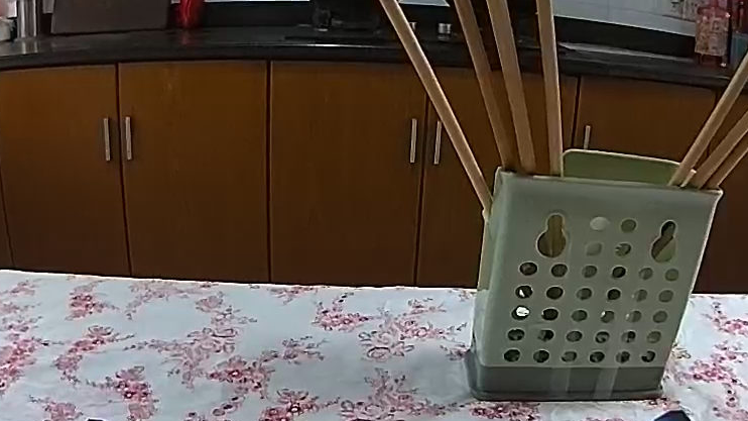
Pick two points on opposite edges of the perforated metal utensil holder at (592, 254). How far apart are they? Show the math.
True size ≈ 15.4 cm
Edges: (576, 399), (611, 152)
Size in the image = sqrt((611 - 576)^2 + (399 - 152)^2) = 249 px
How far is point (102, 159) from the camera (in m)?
1.427
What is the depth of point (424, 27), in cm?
156.5
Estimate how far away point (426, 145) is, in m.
1.477
